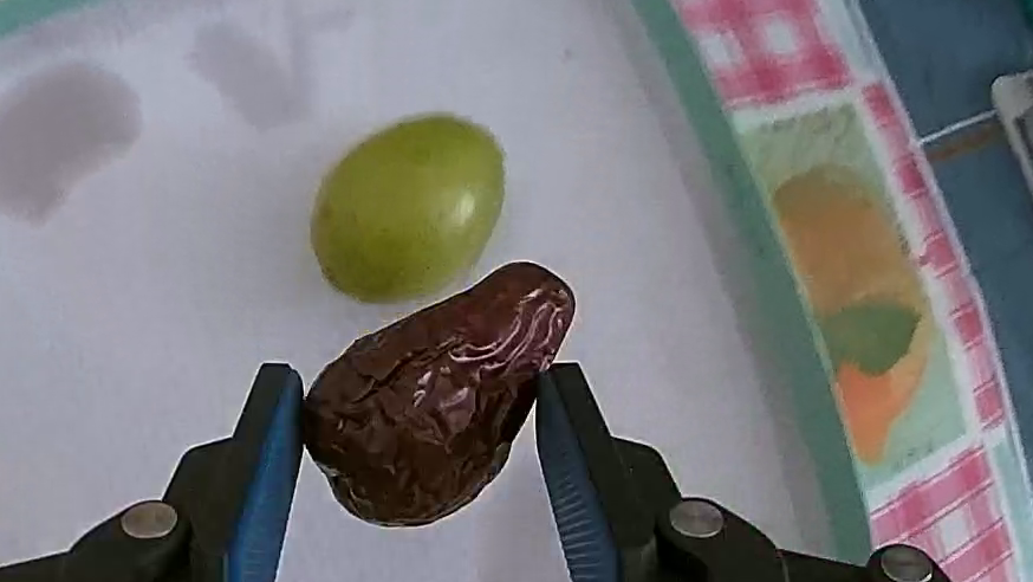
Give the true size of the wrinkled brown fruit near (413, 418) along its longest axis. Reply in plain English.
I'd say 0.045 meters.
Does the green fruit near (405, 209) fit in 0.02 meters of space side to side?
No
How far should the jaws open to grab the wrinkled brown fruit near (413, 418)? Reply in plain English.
Approximately 0.030 meters.
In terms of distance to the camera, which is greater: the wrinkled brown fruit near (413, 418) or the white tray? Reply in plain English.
The white tray, I'd say.
